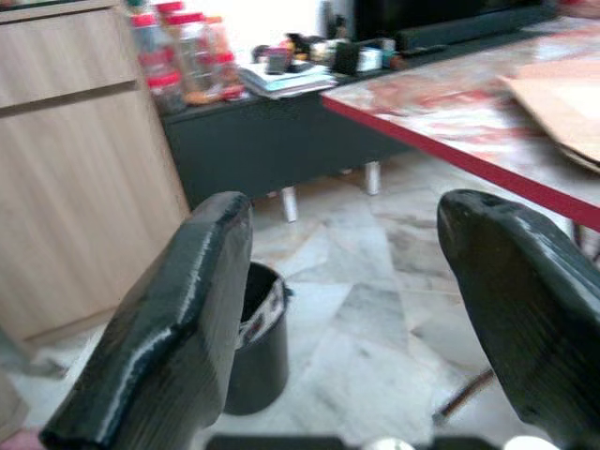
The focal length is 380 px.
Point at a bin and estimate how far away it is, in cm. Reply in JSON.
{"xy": [255, 347], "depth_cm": 78.5}
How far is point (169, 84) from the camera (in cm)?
108.0
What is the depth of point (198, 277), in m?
0.061
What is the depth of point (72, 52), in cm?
80.8
